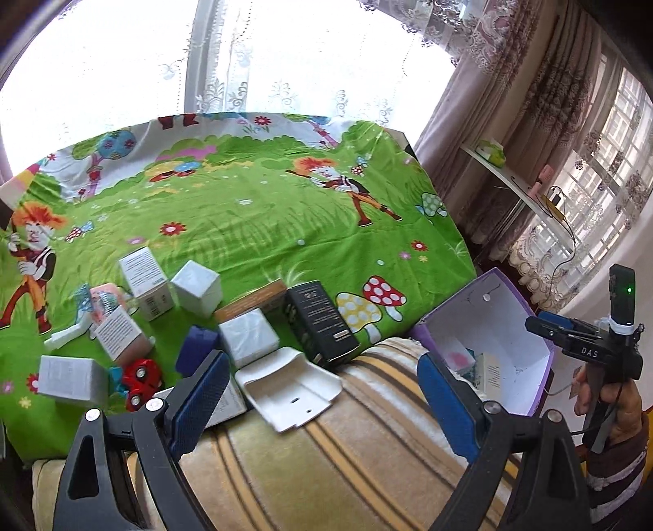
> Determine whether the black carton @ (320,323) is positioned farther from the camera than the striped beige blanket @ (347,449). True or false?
True
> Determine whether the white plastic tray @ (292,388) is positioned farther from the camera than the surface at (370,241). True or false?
False
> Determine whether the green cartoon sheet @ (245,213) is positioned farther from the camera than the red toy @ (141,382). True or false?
True
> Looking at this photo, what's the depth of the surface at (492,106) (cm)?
Approximately 74.4 cm
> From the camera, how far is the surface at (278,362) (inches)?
Approximately 8.2 in
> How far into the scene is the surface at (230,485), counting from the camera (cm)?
Approximately 11.3 cm
